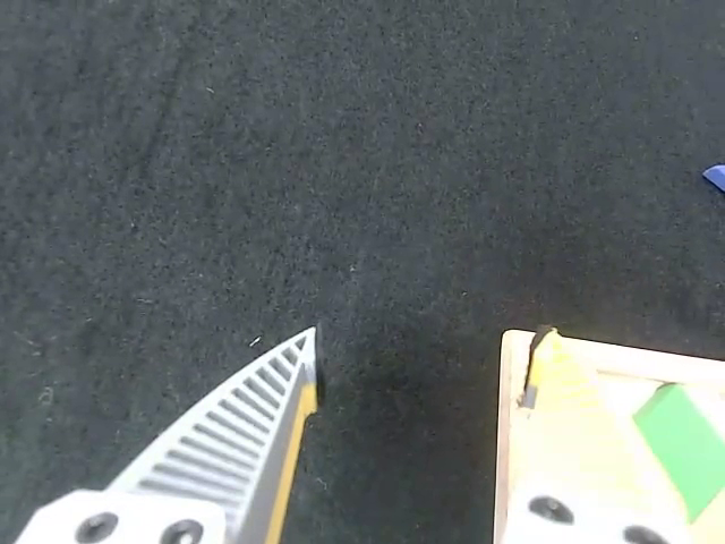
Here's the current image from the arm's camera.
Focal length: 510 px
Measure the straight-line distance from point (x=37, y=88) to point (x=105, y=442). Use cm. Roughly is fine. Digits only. 12
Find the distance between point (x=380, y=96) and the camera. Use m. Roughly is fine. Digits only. 0.20
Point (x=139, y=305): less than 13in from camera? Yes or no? Yes
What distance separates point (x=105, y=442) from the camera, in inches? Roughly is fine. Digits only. 6
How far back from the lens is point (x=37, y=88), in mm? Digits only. 180
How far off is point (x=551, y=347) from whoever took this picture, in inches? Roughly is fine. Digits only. 4
